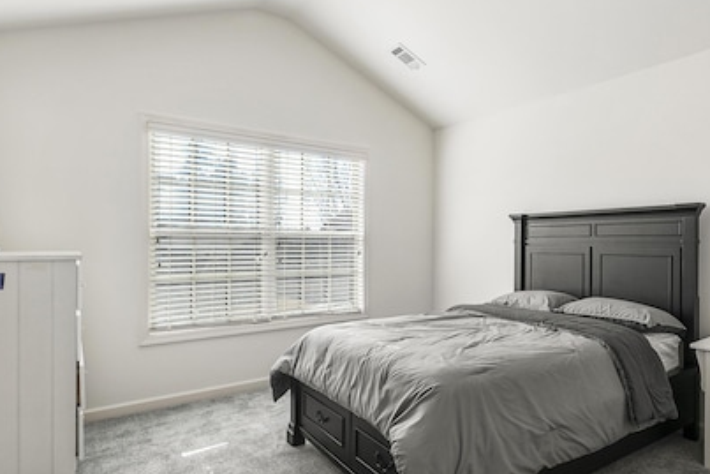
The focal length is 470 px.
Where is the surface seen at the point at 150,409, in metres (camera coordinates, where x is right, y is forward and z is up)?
(-1.47, 3.78, -1.28)

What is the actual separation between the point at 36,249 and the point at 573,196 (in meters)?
3.92

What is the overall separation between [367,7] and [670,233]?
283 centimetres

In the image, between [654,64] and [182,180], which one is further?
[182,180]

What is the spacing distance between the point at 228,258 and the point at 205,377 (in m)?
0.97

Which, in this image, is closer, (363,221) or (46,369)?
(46,369)

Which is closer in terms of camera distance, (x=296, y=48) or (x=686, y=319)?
(x=686, y=319)

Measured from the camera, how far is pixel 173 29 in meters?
3.93

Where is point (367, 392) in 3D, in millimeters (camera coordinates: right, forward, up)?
(72, 2161, -706)

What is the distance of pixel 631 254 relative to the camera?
3.12 metres

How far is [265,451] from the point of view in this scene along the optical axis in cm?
292

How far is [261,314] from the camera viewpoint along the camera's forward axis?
4.28 m

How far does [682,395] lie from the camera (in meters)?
2.60

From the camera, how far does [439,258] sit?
5.12 metres

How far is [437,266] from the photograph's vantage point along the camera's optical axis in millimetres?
5145

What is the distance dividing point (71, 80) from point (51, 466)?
247 centimetres

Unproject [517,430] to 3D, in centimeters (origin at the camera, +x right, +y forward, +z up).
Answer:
(67, 185, -79)

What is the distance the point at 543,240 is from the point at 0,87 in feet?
13.0

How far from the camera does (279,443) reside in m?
3.03

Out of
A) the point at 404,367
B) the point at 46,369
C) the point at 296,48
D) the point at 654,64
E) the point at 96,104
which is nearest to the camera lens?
the point at 404,367

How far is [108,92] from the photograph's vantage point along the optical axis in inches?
146

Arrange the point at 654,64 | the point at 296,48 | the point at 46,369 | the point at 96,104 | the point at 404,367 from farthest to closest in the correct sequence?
the point at 296,48, the point at 96,104, the point at 654,64, the point at 46,369, the point at 404,367

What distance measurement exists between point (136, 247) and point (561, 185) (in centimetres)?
338
